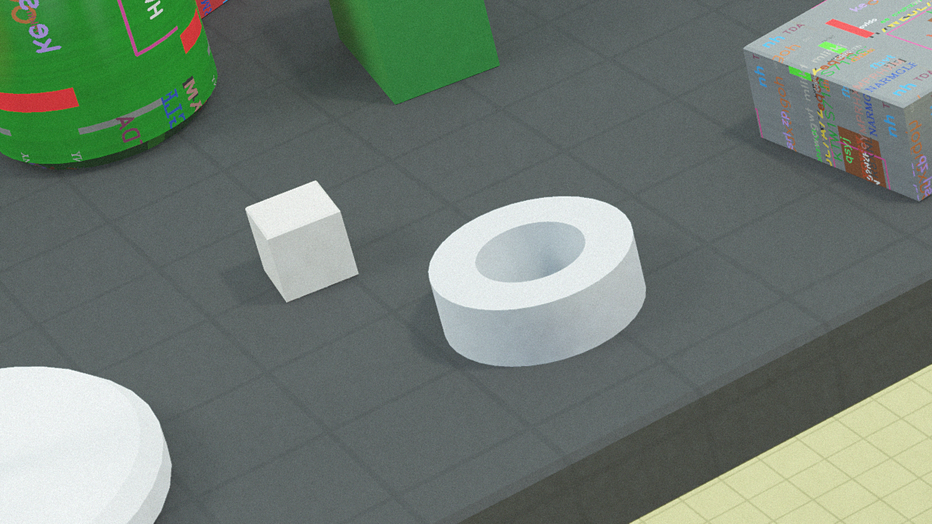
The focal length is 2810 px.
From where the camera stands, is the spot at <454, 22> or the spot at <135, 408> closer?
A. the spot at <135, 408> B. the spot at <454, 22>
Answer: A
What's the z-distance of the cube near <301, 241> from the camera?
A. 391.7 cm B. 83.2 cm C. 233.7 cm D. 139.4 cm
Answer: B
From the viewpoint of this shot, is the spot at <882, 70> under 40 cm away?
A. Yes B. No
Answer: B
What's the camera's distance to the spot at <787, 135>?
A. 152.1 cm B. 84.5 cm
Answer: B
depth check: the spot at <884, 177> vs the spot at <25, 145>, which is farther
A. the spot at <884, 177> B. the spot at <25, 145>
Answer: B
What's the distance from my viewpoint to the spot at <401, 126>?
A. 43.9 cm B. 92.0 cm C. 20.9 cm D. 10.0 cm
Answer: B
If you measured straight from the cube near <301, 241> to the spot at <25, 145> with a ruler, what would you get?
A. 6.9 cm B. 15.3 cm
Answer: B
